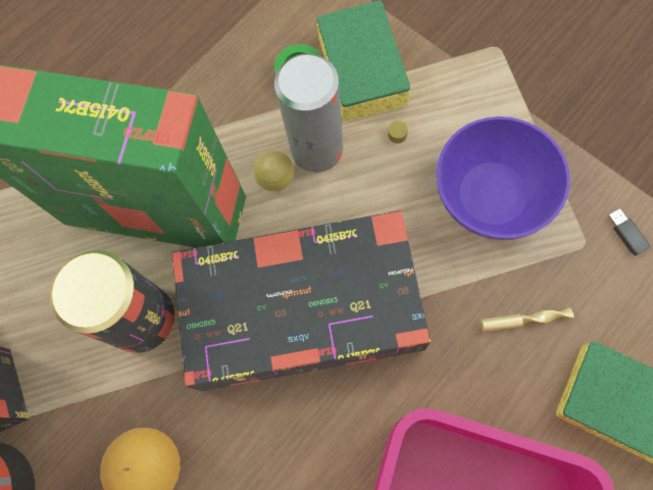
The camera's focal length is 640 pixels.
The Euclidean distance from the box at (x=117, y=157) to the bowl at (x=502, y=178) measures 0.37m.
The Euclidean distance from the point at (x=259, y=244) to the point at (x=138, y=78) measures 1.15m.
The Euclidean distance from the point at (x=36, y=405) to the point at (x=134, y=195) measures 0.24m.
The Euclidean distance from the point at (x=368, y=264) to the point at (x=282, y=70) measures 0.18m.
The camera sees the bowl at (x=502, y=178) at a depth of 0.63m.
